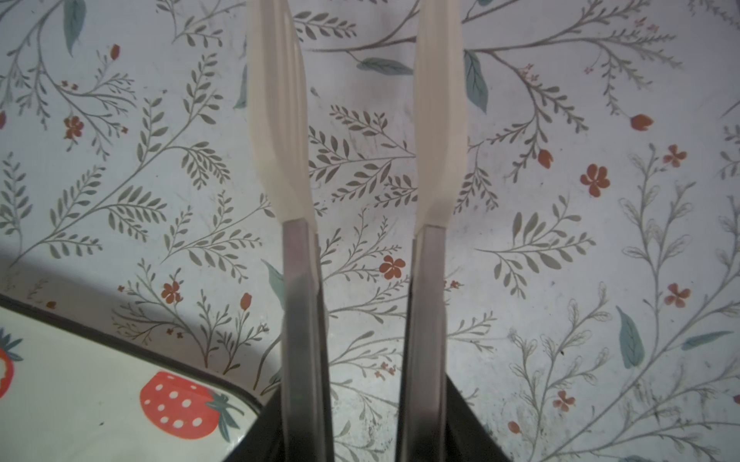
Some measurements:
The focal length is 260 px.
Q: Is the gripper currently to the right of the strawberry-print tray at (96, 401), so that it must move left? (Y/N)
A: Y.
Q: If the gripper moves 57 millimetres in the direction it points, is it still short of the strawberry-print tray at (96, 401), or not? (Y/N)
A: N.
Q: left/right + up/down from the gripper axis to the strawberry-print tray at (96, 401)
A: Left 166 millimetres / down 76 millimetres.
